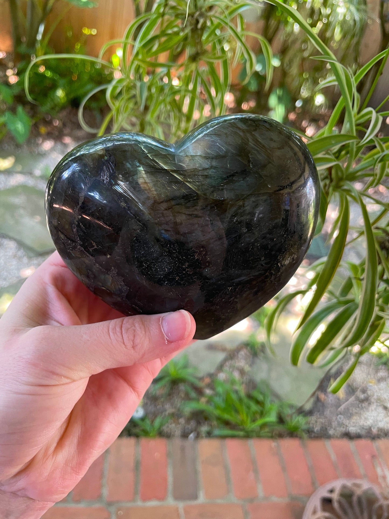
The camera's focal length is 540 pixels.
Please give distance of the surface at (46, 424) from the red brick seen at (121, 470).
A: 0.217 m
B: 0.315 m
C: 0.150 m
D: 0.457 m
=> D
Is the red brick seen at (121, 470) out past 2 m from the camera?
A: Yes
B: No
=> B
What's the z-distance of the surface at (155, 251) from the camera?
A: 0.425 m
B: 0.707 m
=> B
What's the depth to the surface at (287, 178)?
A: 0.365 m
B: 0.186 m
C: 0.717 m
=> C
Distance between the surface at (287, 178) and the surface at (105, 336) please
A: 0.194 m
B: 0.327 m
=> B
